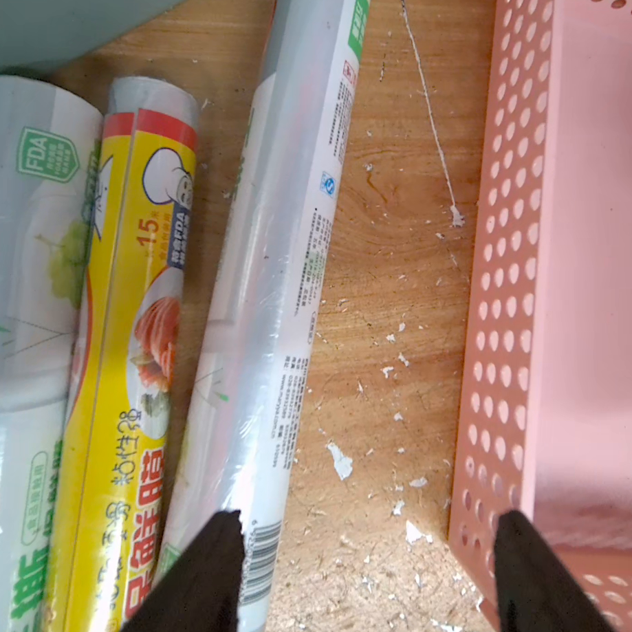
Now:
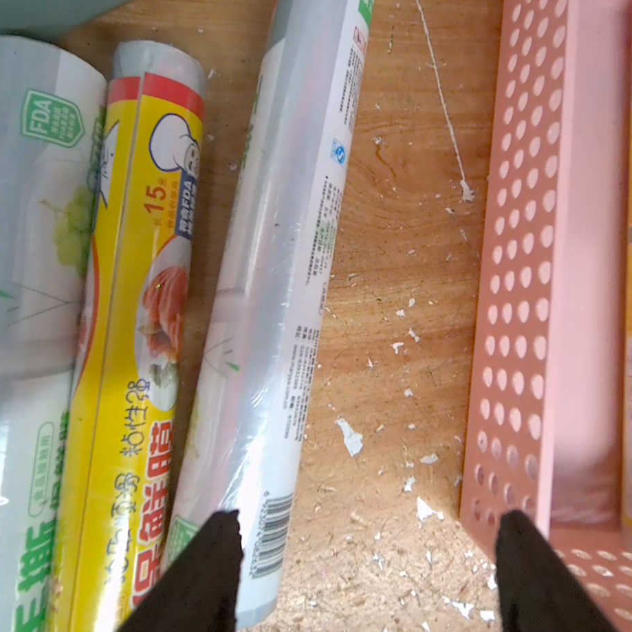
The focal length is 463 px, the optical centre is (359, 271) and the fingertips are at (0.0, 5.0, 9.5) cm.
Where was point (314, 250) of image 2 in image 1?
[303, 281]
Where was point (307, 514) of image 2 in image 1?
[296, 538]
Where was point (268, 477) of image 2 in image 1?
[256, 506]
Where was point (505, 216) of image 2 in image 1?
[493, 243]
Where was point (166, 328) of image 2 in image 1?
[158, 358]
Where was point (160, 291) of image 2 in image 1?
[152, 323]
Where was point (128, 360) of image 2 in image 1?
[120, 390]
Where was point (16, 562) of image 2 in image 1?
[9, 590]
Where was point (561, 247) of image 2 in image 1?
[543, 280]
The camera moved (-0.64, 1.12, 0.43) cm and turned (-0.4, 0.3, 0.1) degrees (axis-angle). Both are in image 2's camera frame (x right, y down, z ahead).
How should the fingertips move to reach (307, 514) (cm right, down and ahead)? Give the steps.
Same point in image 1: (296, 538)
Lens distortion: small, but non-square pixels can throw off triangulation
Depth by eye ≈ 22.7 cm
Right of the camera ≈ -2.6 cm
Down from the camera ≈ 11.2 cm
Offset = (right, down, depth) − fingertips = (-2.6, 11.2, 22.7) − (0.0, 5.0, 9.5) = (-2.6, 6.2, 13.2) cm
Would the fingertips close on that exact spot? no
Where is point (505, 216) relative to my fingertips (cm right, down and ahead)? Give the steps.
Same point in image 1: (493, 243)
Lens distortion: small, but non-square pixels can throw off triangulation
Depth by eye ≈ 23.4 cm
Right of the camera ≈ 7.4 cm
Down from the camera ≈ -2.6 cm
Offset = (right, down, depth) − fingertips = (7.4, -2.6, 23.4) − (0.0, 5.0, 9.5) = (7.4, -7.6, 13.9) cm
Would the fingertips close on that exact spot? no
